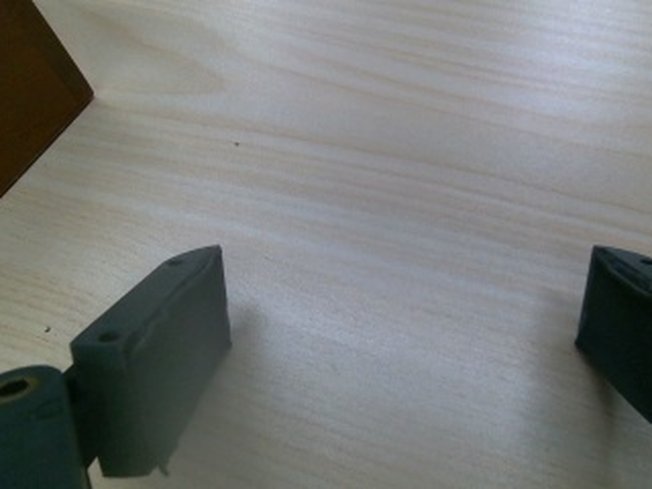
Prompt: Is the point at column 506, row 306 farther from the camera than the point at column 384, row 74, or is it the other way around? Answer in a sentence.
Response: It's the point at column 384, row 74.

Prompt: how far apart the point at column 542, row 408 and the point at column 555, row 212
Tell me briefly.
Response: Around 5.3 cm.

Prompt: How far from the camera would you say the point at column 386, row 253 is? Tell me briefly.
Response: About 11.4 cm.

